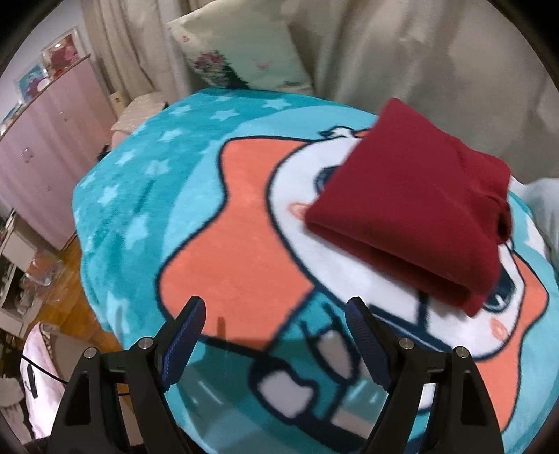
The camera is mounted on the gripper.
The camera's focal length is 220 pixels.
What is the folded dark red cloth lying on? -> A teal cartoon blanket
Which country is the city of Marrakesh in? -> Morocco
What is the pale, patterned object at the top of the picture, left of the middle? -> A pillow
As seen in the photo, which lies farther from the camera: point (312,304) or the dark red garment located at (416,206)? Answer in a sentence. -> Out of point (312,304) and the dark red garment located at (416,206), the one further from the camera is point (312,304).
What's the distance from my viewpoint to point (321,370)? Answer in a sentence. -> In camera coordinates, point (321,370) has a depth of 13.5cm.
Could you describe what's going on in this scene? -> A black two-fingered gripper is held over a bed covered with a teal blanket that has a large cartoon design and pale stars. A folded dark red cloth lies on the blanket, with a pale pillow and a light curtain behind it. On the left there is a pinkish piece of furniture and a bit of wooden floor.
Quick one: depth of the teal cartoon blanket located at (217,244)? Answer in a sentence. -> The camera is separated from the teal cartoon blanket located at (217,244) by 20.3cm.
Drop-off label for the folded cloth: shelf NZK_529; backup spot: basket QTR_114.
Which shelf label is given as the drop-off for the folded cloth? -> The drop-off label for the folded cloth is shelf NZK_529.
